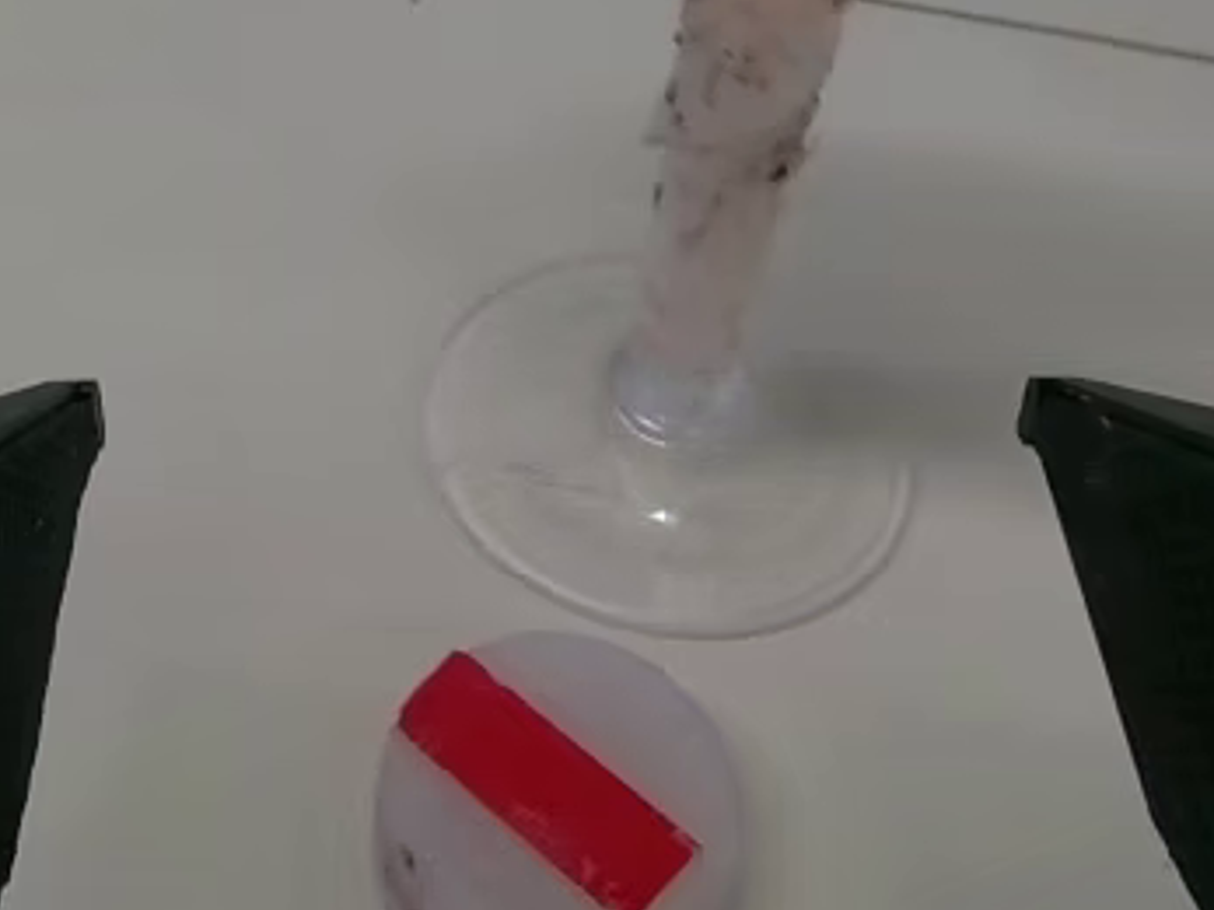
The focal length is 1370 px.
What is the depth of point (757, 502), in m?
0.200
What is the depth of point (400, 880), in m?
0.148
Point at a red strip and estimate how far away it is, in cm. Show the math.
Position in the image: (484, 733)
Edge pixels: (424, 687), (663, 886)
Apparent size = √((663 - 424)² + (886 - 687)²) = 311 px
Real size ≈ 3.5 cm
Distance from the camera = focal length × real size / apparent size = 1370 × 3.5 / 311 = 15.4 cm
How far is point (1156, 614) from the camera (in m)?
0.086
